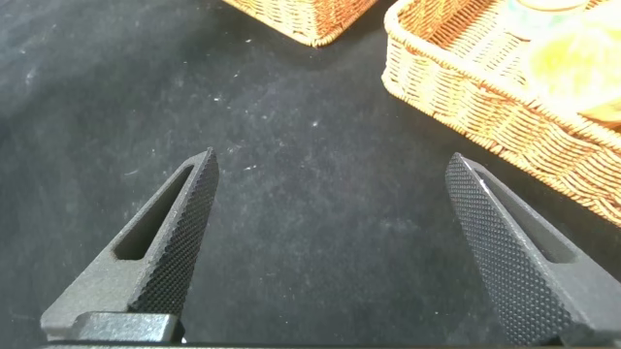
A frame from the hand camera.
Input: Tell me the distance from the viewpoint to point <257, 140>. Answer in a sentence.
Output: The depth is 0.301m.
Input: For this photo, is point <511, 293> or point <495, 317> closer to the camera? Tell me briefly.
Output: Looks like point <511, 293>.
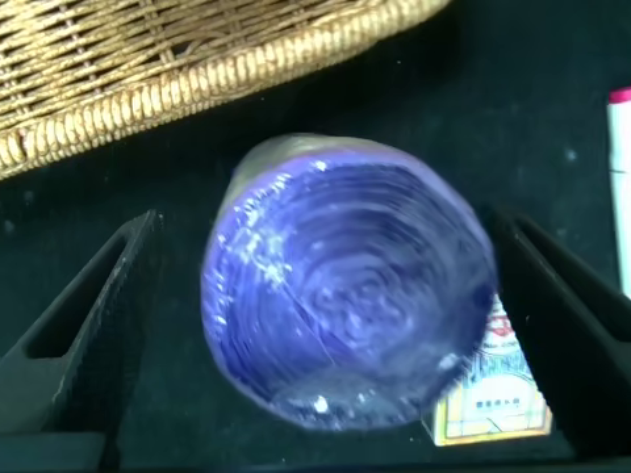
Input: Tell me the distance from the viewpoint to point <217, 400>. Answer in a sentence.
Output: The depth is 0.211m.
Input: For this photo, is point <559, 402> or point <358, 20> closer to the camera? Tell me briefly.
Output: Looks like point <559, 402>.
